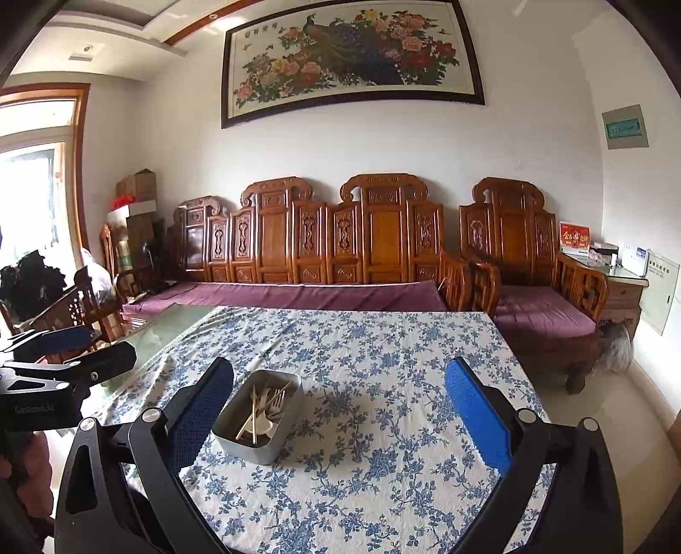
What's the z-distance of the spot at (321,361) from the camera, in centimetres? 66.6
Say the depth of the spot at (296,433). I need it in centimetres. 44.0
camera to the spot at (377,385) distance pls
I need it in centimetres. 56.1
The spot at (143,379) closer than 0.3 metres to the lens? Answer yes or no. No
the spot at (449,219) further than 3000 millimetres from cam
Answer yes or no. No
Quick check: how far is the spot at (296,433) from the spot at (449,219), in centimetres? 143.7
